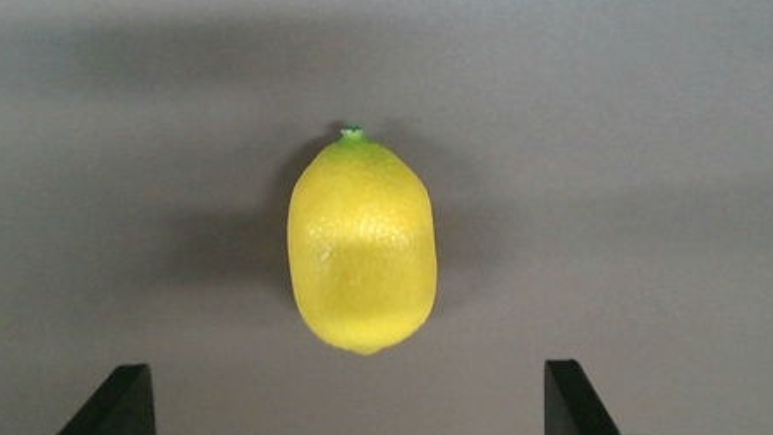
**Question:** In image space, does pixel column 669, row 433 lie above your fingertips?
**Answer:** No.

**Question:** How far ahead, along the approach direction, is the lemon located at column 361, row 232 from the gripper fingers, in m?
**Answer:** 0.076 m.

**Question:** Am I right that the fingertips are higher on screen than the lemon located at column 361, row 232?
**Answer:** No.

